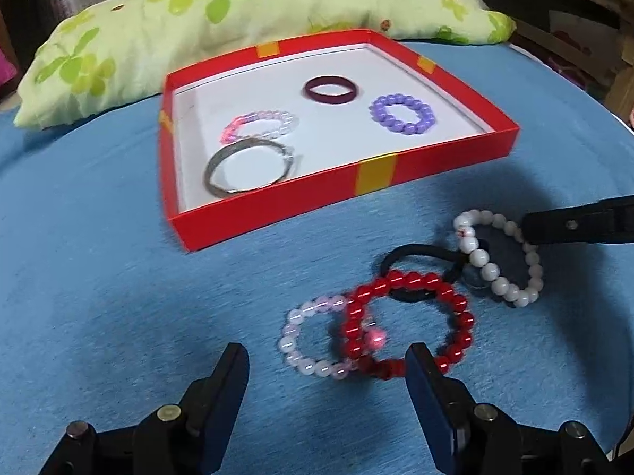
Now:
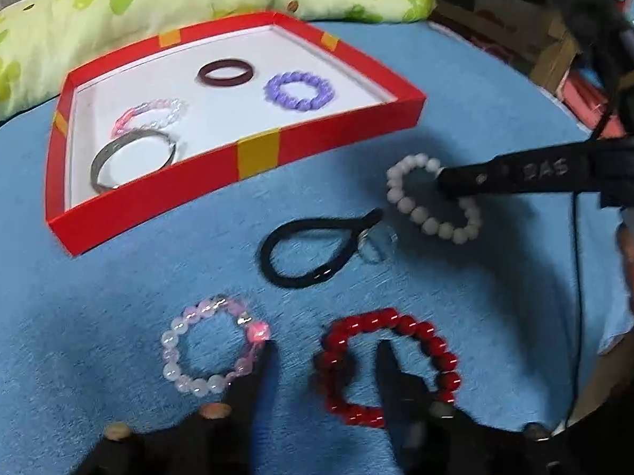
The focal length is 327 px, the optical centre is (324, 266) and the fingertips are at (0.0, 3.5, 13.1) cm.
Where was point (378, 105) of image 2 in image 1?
[479, 136]
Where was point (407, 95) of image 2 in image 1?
[503, 126]
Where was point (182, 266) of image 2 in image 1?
[304, 271]
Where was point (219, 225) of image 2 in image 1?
[339, 237]
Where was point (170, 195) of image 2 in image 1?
[290, 204]
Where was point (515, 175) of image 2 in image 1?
[624, 220]
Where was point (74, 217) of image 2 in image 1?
[198, 216]
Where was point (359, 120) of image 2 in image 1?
[463, 148]
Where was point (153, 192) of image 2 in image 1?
[275, 201]
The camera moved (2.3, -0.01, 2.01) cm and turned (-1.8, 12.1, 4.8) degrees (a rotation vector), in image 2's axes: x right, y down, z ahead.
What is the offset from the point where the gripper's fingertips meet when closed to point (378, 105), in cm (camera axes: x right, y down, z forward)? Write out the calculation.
Same point in image 1: (479, 136)
Lens distortion: too large to triangulate
Estimated depth ≈ 19.8 cm
Right of the camera ≈ 3.6 cm
Down from the camera ≈ -10.8 cm
From the fingertips = (right, down, depth) - fingertips = (3.6, -10.8, 19.8) - (0.0, 3.5, 13.1) = (3.6, -14.3, 6.7) cm
If I closed now, would that point be between the fingertips? no
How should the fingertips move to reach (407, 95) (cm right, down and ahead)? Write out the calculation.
Same point in image 1: (503, 126)
Lens distortion: too large to triangulate
Estimated depth ≈ 23.3 cm
Right of the camera ≈ 6.7 cm
Down from the camera ≈ -13.9 cm
From the fingertips = (right, down, depth) - fingertips = (6.7, -13.9, 23.3) - (0.0, 3.5, 13.1) = (6.7, -17.4, 10.2) cm
If I closed now, would that point be between the fingertips? no
